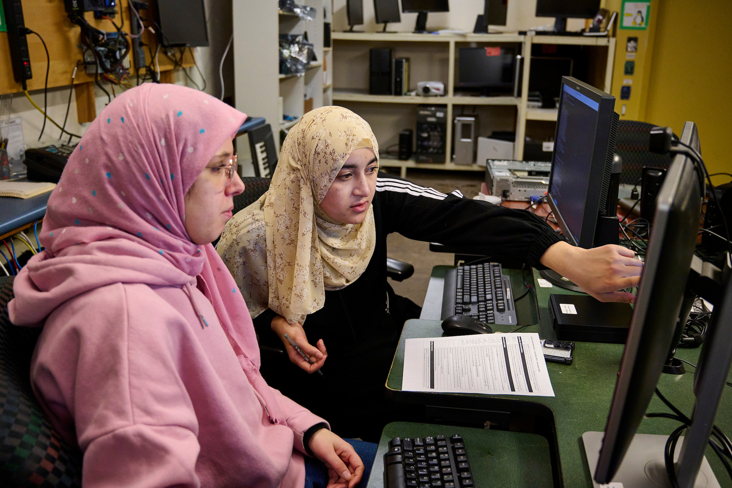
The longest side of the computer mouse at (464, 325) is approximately 0.1 meters.
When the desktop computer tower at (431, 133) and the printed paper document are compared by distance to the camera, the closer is the printed paper document.
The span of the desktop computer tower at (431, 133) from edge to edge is 0.2 meters.
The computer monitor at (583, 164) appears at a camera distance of 1.6 meters.
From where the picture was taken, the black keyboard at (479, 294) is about 1.8 meters away.
